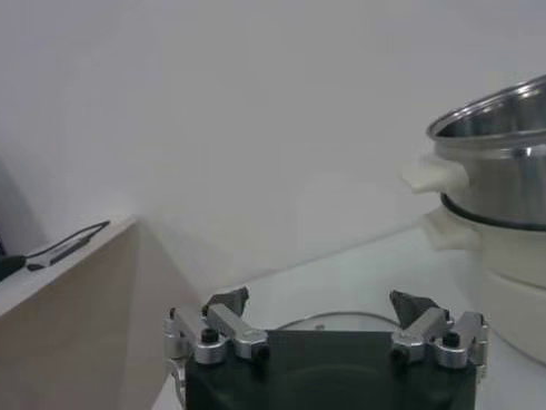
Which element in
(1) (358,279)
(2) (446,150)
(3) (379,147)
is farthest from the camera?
(3) (379,147)

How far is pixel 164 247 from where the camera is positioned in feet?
2.475

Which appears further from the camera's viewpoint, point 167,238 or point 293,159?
point 167,238

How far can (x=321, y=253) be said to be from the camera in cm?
71.7

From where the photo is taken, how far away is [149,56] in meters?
0.660

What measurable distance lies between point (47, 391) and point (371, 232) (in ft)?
2.734

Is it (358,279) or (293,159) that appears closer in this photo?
(358,279)

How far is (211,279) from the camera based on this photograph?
0.763 metres

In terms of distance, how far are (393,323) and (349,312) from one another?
0.241 ft

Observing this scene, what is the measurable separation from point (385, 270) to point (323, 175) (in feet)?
0.685

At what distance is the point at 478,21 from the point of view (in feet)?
1.905

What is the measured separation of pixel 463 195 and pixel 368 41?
0.406m

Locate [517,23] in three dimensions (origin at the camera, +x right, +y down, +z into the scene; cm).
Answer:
(40.9, -30.3, 57.3)

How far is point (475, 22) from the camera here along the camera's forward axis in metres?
0.582

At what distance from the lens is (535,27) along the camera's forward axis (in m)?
0.571

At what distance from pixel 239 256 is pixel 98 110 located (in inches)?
14.77

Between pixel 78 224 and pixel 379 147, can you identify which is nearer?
pixel 379 147

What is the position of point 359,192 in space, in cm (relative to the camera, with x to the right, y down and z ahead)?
(16.4, -2.4, 67.7)

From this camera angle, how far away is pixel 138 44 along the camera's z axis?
657mm

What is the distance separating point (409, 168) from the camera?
1.154 ft

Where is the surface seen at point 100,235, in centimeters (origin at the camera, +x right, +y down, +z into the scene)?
(-27.7, 5.0, 61.7)

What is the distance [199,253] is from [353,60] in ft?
1.525

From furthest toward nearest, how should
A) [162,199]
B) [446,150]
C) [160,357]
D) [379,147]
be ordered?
[160,357] → [162,199] → [379,147] → [446,150]
